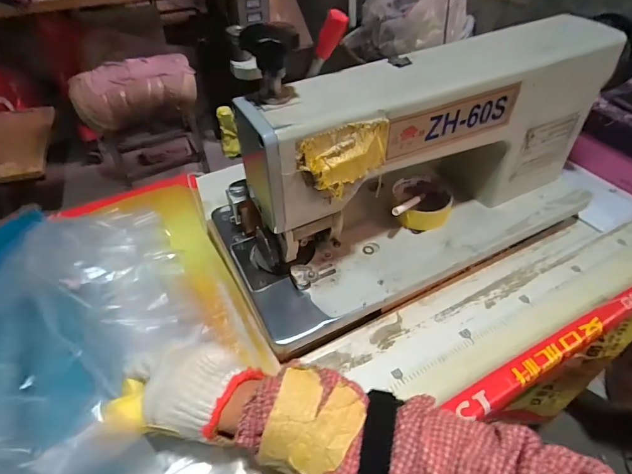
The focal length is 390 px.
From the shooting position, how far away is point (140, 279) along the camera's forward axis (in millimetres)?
468

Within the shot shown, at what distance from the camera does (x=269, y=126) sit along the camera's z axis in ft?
1.031

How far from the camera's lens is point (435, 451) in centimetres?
24.8

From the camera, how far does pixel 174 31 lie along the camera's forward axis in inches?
75.98

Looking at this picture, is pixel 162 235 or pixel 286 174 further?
pixel 162 235

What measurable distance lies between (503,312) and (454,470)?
28.8cm

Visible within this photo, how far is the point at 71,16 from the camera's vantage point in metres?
1.640

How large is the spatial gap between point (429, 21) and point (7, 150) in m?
1.633

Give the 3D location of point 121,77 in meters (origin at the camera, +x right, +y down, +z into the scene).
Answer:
(-0.744, -0.613, 1.466)

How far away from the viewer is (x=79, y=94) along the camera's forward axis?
137.3cm

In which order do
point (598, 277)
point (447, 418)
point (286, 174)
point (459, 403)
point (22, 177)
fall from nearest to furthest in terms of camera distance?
point (447, 418), point (286, 174), point (459, 403), point (598, 277), point (22, 177)

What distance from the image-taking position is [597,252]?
22.06 inches

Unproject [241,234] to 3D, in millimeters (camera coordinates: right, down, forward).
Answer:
(-99, -4, 513)

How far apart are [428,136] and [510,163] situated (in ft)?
0.565

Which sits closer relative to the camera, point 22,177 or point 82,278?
point 82,278

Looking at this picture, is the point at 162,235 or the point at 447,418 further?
the point at 162,235

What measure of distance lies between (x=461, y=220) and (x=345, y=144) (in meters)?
0.257

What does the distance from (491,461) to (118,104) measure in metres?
1.548

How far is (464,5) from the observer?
4.309ft

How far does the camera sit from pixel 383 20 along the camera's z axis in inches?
50.71

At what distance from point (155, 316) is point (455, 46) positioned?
45.3 centimetres

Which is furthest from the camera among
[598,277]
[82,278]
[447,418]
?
[598,277]

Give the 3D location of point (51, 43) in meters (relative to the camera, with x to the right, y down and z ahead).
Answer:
(-1.146, -0.839, 1.656)
